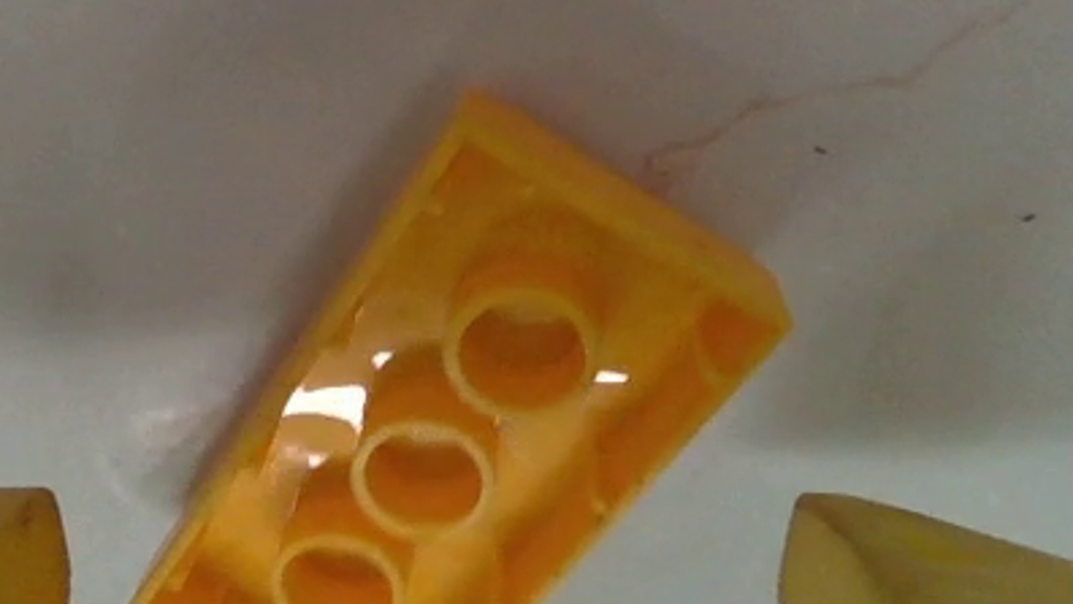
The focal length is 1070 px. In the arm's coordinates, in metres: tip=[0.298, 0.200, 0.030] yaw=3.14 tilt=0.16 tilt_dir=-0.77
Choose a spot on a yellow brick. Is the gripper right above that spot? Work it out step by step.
Yellow brick: pixel (459, 423)
Spot straight below the gripper: (430, 526)
Error right in the picture ≈ 0.003 m
Error up in the picture ≈ 0.011 m
Picture right, in the arm's axes = (cos(yaw), sin(yaw)) = (cos(3.14), sin(3.14)) = (-1.000, 0.002)
Picture up, in the arm's axes = (-sin(yaw), cos(yaw)) = (-0.002, -1.000)
Move = error right · picture right + error up · picture up = 0.003 · (-1.000, 0.002) + 0.011 · (-0.002, -1.000) = (-0.003, -0.011) m
Goal = tip + move = (0.298, 0.200) + (-0.003, -0.011) = (0.295, 0.189) m
Distance to move = √((-0.003)² + (-0.011)²) = 0.011 m
Lined up (within 0.02 m)? 0.011 < 0.02, so yes
